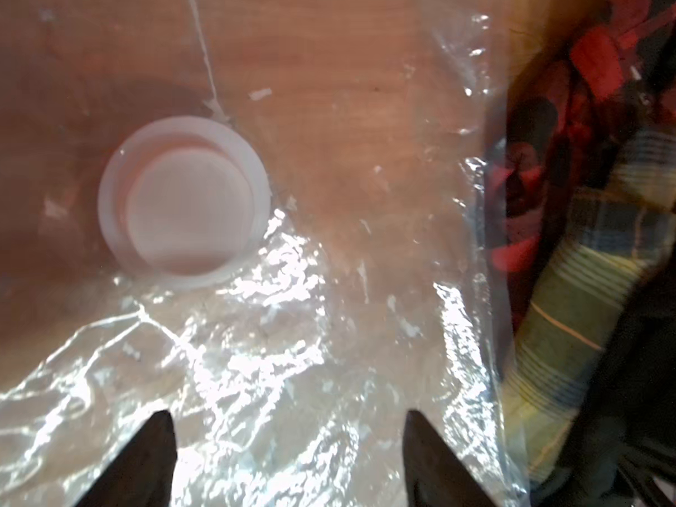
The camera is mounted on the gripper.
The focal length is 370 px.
I'd like the distance from the camera to the spot at pixel x=216, y=102. (in cm)
Answer:
12.9
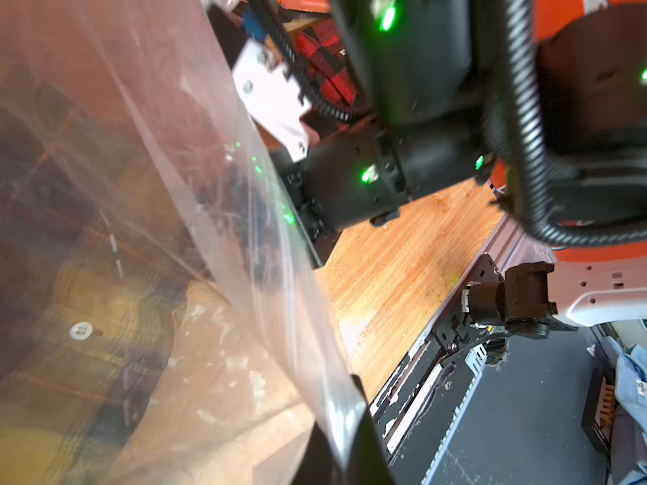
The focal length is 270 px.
I'd like the distance from the camera to the spot at pixel x=579, y=298. (in cm)
Answer:
28.8
